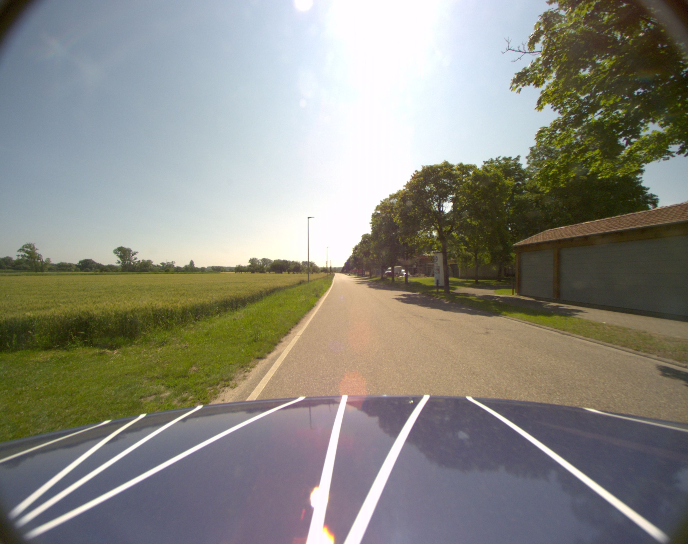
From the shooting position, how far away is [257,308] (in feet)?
33.1

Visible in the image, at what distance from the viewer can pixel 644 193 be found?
92.0 feet

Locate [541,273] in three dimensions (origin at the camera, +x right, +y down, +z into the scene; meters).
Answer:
(10.96, -0.05, 13.46)

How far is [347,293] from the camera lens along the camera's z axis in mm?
18214

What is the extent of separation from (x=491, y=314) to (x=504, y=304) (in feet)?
12.5

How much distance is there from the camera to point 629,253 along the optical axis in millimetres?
9291

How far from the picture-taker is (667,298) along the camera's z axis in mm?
8159

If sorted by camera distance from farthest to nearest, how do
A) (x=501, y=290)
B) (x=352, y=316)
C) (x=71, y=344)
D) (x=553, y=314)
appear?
(x=501, y=290), (x=553, y=314), (x=352, y=316), (x=71, y=344)

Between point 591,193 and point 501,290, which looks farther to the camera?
point 591,193

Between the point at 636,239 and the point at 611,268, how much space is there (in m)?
1.45

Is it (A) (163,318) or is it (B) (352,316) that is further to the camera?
(B) (352,316)

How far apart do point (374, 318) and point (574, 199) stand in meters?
25.7

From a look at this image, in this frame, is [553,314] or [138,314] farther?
[553,314]

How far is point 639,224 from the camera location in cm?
971

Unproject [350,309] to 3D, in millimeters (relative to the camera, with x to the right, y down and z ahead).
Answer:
(234, 1529, 10504)

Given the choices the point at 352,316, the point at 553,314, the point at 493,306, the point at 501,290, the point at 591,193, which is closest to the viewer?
the point at 352,316

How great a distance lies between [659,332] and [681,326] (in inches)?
56.3

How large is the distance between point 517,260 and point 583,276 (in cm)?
412

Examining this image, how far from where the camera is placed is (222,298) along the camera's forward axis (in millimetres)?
10009

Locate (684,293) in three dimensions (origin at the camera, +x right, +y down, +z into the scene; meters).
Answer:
(10.89, 0.60, 7.76)

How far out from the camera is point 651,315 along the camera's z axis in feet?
28.3

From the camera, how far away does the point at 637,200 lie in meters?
28.0

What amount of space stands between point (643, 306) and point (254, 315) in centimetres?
1400
